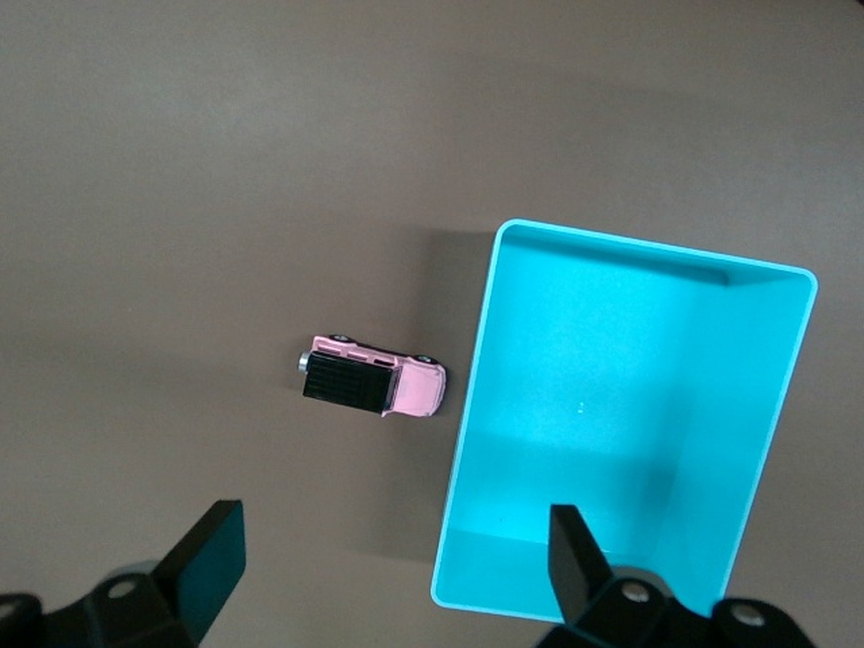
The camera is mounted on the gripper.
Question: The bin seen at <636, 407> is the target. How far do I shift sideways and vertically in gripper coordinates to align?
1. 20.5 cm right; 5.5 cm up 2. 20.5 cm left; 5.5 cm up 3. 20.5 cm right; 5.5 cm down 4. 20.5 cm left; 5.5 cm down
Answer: 3

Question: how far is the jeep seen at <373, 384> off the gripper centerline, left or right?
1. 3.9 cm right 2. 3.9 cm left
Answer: 2

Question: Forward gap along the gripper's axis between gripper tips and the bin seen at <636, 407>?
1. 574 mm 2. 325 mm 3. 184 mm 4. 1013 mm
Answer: 2

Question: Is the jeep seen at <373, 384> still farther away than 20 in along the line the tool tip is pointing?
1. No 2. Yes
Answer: 1

